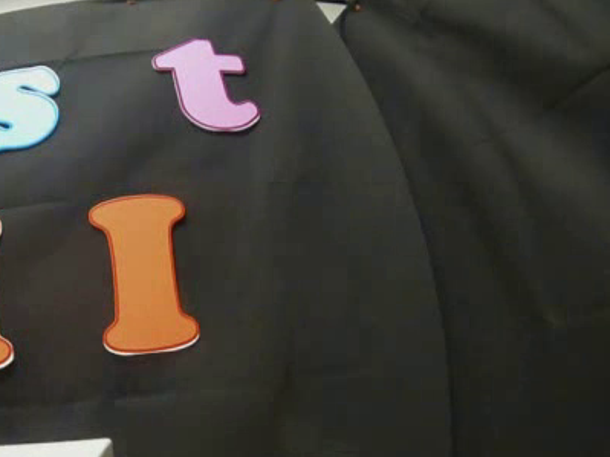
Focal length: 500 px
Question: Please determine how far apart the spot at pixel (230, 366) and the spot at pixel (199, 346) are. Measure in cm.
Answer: approx 6.2 centimeters

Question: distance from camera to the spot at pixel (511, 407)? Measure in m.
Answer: It's about 0.735 meters away.

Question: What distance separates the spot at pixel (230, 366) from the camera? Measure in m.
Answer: About 0.744 meters.

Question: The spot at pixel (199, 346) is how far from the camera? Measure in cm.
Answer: Its depth is about 74.0 centimeters.

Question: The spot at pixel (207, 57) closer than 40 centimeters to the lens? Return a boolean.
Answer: False

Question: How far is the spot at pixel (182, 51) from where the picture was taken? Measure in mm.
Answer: It's 957 millimeters away.

